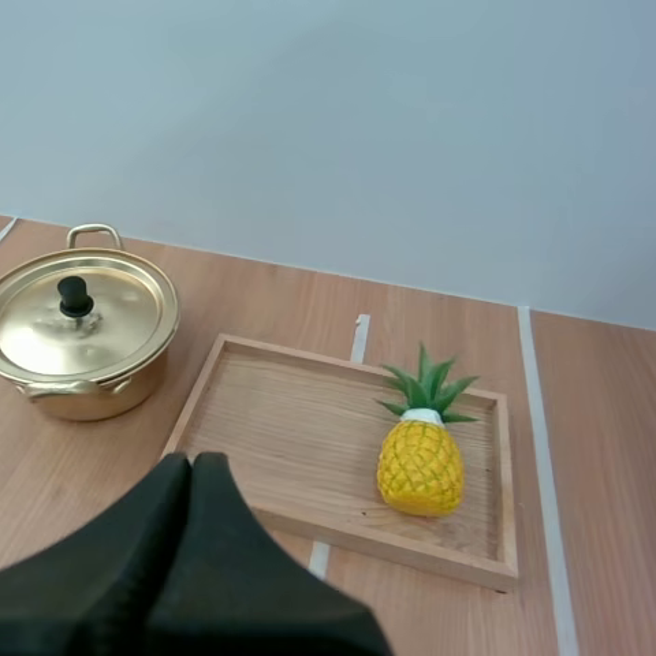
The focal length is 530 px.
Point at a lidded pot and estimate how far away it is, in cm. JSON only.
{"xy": [77, 340], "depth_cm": 42.6}
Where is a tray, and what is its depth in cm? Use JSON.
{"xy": [287, 429], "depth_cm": 44.7}
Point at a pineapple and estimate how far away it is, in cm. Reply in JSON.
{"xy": [422, 468], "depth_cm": 36.0}
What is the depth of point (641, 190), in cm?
45.7
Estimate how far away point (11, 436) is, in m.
0.448
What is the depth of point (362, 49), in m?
0.441
